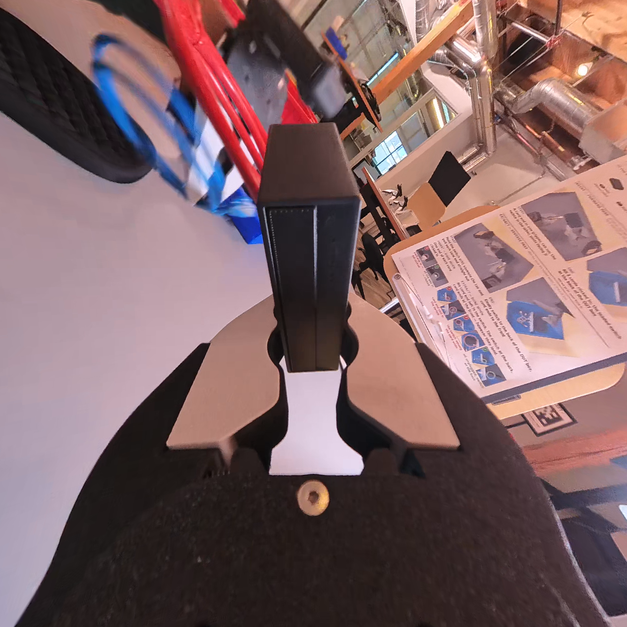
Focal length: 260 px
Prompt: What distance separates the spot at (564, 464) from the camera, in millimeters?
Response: 1885 millimeters

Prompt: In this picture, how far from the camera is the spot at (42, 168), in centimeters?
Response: 23.4 centimeters

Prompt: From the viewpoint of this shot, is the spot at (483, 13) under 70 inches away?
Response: No

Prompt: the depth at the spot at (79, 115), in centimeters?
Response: 26.7 centimeters

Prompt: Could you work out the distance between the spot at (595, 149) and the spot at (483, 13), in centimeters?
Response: 209.5 centimeters

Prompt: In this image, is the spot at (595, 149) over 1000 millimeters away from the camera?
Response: Yes

